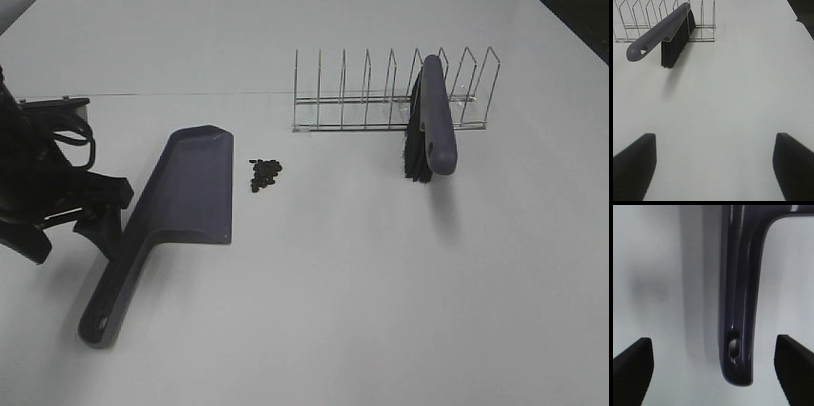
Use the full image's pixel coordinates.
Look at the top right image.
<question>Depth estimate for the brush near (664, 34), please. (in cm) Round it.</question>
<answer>46 cm</answer>
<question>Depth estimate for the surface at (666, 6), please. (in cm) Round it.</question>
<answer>79 cm</answer>
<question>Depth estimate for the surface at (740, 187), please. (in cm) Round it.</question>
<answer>35 cm</answer>
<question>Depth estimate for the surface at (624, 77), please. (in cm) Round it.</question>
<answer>52 cm</answer>
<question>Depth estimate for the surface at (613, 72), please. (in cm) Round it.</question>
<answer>53 cm</answer>
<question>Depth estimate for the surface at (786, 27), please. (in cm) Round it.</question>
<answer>67 cm</answer>
